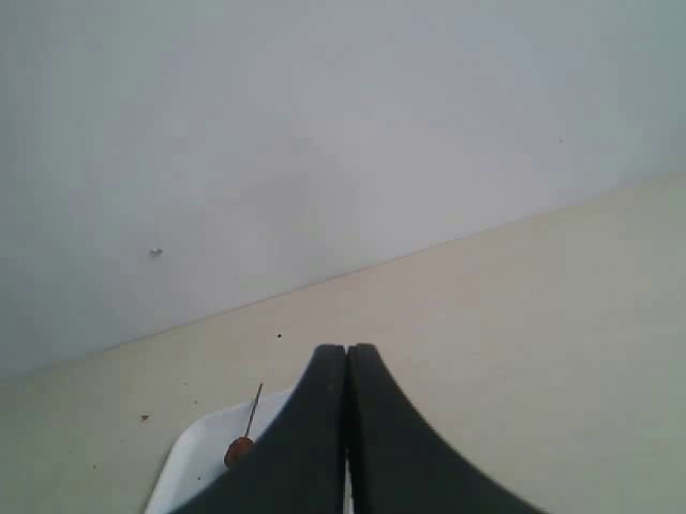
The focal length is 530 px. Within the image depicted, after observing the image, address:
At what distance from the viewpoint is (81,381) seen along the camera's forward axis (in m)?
0.755

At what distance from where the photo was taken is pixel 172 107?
2.134 feet

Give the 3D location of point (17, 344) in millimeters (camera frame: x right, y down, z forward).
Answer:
(-523, 174, 862)

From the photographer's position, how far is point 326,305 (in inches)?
26.00

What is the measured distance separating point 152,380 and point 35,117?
0.366m

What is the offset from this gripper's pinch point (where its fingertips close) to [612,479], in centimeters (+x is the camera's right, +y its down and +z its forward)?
(16.1, 11.2, 20.0)

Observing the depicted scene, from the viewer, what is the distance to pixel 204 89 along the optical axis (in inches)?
24.99

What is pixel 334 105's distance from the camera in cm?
62.3

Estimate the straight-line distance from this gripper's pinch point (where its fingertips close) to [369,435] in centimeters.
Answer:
4.0

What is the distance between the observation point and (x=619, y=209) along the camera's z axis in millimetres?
594

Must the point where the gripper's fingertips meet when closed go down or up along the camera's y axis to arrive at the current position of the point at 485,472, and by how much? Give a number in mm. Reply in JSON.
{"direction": "down", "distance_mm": 126}

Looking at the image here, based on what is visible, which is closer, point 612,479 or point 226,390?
point 612,479

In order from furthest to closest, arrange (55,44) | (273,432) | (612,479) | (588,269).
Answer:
(55,44)
(588,269)
(612,479)
(273,432)

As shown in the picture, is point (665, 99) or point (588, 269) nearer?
point (588, 269)

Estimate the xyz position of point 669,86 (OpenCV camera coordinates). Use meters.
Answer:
(0.352, -0.161, 0.572)

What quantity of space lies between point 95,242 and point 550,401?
630 mm

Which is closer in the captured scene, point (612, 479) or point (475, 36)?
point (612, 479)

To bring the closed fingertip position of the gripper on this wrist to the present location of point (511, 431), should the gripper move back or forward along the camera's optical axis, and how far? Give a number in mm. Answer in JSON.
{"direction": "forward", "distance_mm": 260}

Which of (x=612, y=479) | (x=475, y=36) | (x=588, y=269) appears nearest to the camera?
(x=612, y=479)

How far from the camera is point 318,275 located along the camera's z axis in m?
0.734

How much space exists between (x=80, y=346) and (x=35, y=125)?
0.358 m

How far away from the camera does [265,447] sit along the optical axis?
3.01 inches

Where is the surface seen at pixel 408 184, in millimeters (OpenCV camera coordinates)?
(84, -65, 657)

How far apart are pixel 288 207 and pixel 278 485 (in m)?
0.632

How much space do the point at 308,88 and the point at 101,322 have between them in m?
0.496

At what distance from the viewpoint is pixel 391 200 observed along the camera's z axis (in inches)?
26.36

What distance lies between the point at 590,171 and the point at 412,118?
218mm
